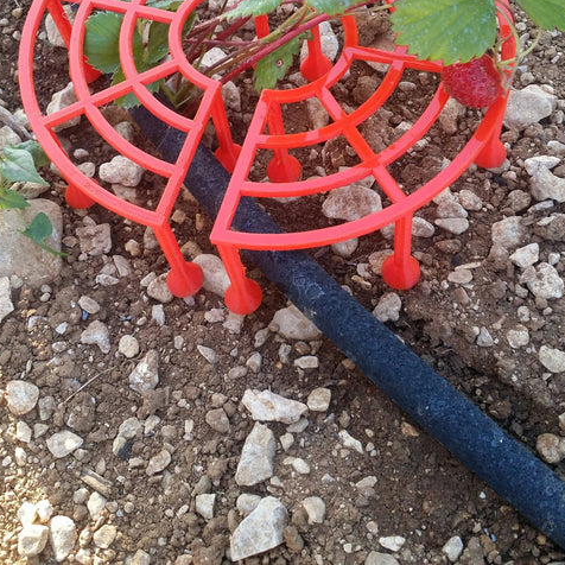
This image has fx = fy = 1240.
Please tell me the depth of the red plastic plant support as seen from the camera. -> Close to 53.0 cm.
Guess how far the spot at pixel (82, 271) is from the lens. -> About 56.4 cm.
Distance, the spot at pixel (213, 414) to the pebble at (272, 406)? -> It comes to 2.5 cm.
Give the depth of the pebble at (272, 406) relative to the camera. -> 52.1 cm, roughly.
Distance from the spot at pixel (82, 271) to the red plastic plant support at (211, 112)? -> About 10.0 cm.
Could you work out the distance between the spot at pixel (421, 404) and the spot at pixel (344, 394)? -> Straight line: 4.4 cm.
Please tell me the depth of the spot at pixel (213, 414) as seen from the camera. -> The depth is 52.1 cm.
